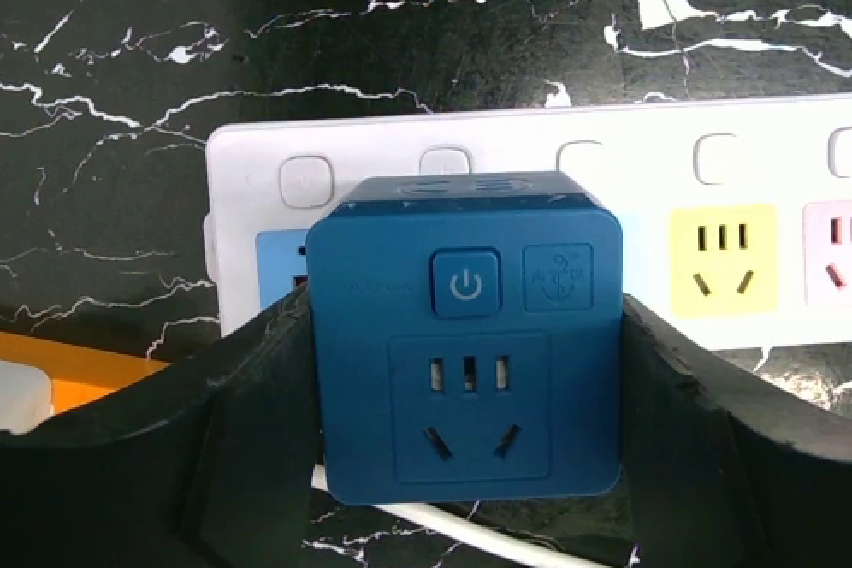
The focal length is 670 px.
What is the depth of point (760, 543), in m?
0.071
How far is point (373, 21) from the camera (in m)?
0.228
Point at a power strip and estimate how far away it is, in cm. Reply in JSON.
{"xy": [818, 218], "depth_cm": 20.5}
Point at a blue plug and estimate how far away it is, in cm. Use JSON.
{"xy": [466, 293], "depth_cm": 12.3}
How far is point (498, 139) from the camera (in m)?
0.201
